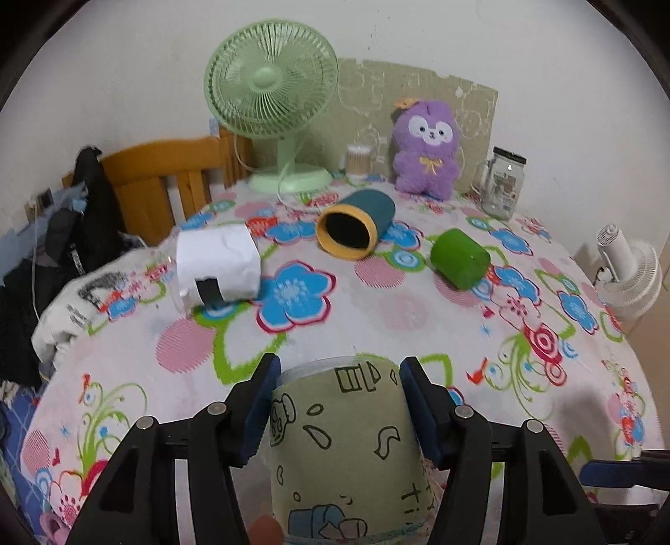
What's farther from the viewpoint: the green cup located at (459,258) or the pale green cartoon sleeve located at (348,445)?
The green cup
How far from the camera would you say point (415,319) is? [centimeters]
21.8 centimeters
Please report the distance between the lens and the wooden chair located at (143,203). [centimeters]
61.3 centimeters
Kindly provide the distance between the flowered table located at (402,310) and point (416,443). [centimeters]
15.2 centimeters
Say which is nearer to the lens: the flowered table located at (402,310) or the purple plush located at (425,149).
The flowered table
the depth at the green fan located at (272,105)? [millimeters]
308 millimeters
